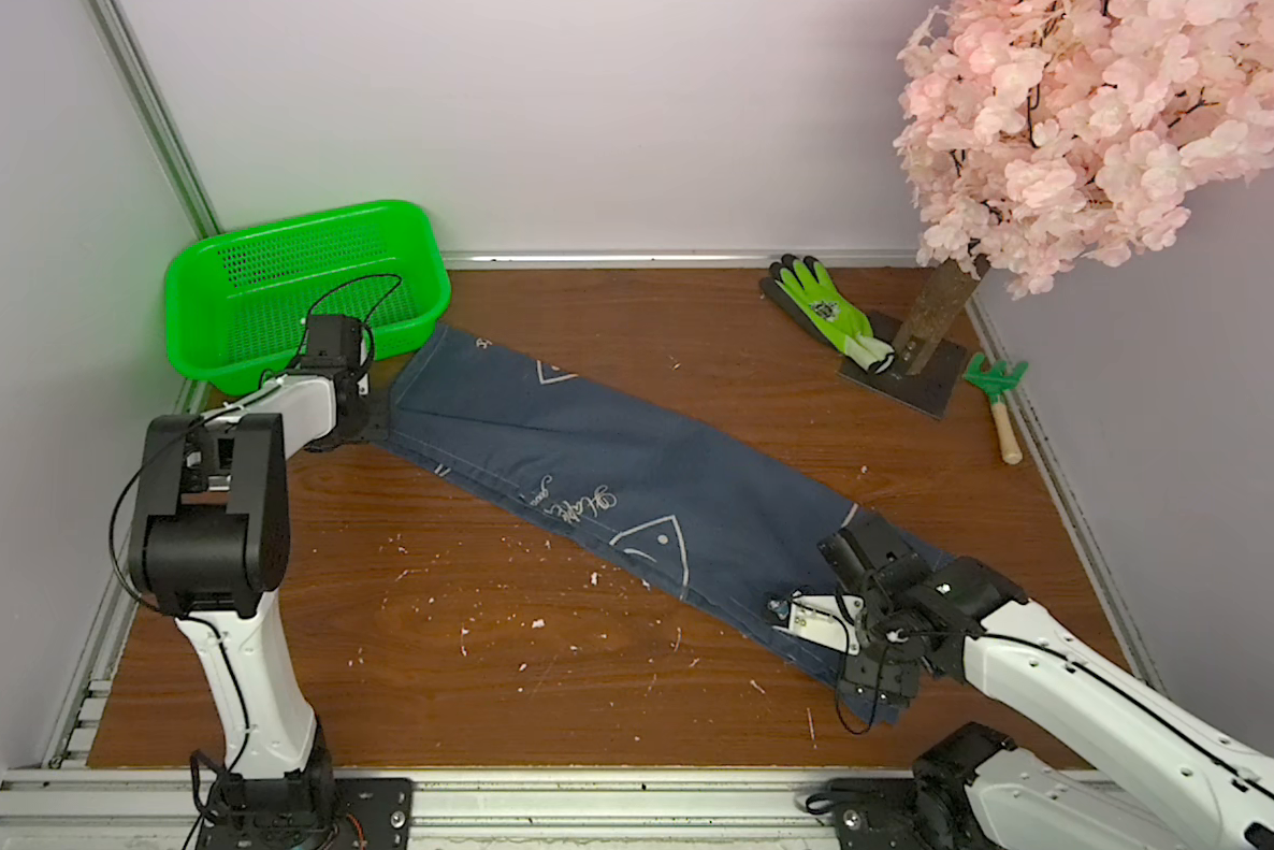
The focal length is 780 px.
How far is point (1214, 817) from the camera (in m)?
0.43
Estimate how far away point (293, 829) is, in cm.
68.9
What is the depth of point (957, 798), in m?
0.64
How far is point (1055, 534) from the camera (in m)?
0.95
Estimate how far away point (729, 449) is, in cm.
100.7
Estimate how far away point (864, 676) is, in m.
0.74
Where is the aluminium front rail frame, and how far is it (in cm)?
(488, 846), 74.3 cm
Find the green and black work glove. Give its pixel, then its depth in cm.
(848, 331), 111.8 cm
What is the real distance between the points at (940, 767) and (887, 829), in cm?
13.1
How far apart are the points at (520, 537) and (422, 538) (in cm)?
11.9
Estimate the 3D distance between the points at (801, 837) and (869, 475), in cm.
42.4
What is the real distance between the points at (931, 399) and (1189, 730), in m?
0.63
